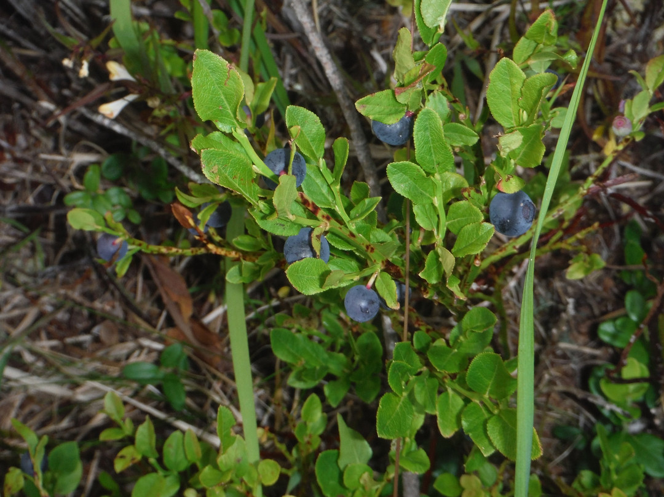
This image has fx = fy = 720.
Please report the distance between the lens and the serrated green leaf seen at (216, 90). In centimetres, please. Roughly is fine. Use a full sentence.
Measured from the camera, the serrated green leaf seen at (216, 90) is 11cm away.

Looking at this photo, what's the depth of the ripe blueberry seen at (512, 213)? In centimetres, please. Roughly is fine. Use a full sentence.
The picture puts the ripe blueberry seen at (512, 213) at a depth of 12cm.

